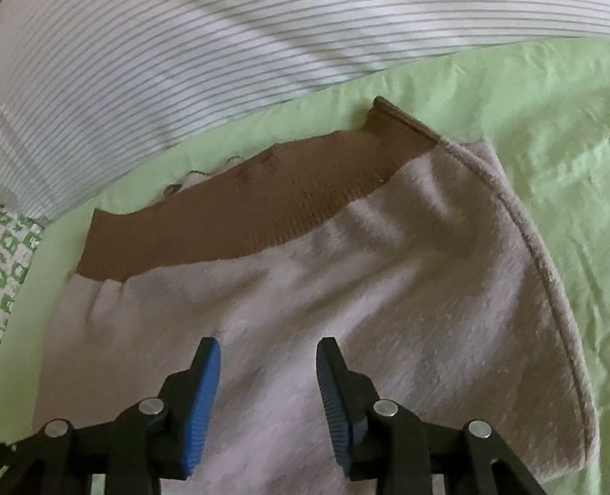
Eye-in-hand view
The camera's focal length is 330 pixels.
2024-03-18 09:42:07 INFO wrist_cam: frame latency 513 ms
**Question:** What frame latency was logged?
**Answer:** The logged frame latency was 513 ms.

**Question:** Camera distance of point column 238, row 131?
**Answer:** Around 13.2 in

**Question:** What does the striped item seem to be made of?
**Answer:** Woven fabric

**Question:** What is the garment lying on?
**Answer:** The garment is lying on a light green sheet.

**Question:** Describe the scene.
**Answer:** A pinkish-beige garment with a wide brown ribbed band lies on a light green sheet. Striped fabric is behind it, with a bit of green and white patterned cloth at the left edge. Two black gripper fingers with blue inner pads reach in from the bottom.

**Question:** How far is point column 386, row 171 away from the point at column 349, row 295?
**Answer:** Around 4.0 in

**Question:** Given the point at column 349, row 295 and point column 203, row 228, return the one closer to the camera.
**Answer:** The point at column 349, row 295

